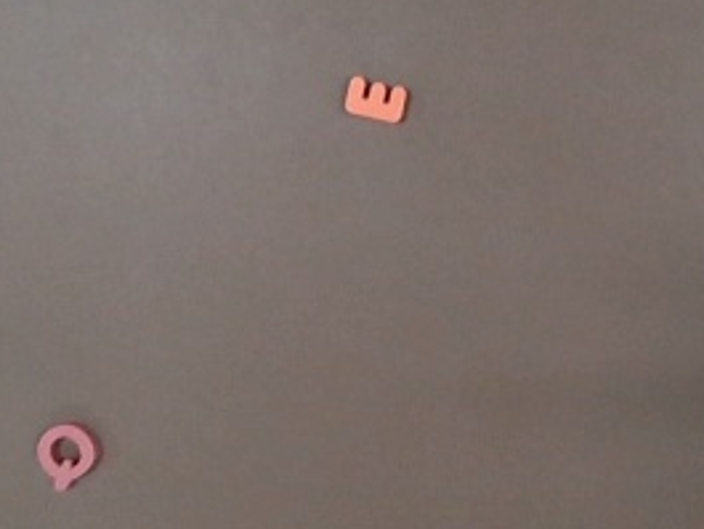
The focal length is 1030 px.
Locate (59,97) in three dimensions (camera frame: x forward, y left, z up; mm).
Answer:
(592, 163, 95)

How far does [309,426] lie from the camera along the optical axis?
1.969 feet

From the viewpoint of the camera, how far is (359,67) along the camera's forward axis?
571 mm

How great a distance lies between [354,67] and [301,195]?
0.08 meters

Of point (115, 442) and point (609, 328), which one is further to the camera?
point (115, 442)

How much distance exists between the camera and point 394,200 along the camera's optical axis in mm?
578

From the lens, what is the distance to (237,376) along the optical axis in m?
0.60

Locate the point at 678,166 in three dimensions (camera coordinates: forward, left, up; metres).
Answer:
(0.559, -0.182, 0.055)

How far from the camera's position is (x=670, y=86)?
1.818ft

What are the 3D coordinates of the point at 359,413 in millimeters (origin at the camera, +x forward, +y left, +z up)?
(596, -6, -84)

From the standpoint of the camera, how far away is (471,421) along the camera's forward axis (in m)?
0.59

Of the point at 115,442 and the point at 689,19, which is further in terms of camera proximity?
the point at 115,442

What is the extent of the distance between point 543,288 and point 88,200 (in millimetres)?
262

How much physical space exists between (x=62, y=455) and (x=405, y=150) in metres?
0.27

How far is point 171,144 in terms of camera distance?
1.929ft

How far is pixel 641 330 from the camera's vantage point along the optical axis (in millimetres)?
573

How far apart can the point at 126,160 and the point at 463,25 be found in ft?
0.67

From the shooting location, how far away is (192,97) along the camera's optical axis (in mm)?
583

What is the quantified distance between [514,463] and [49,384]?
0.27 meters

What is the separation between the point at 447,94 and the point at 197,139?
0.14m
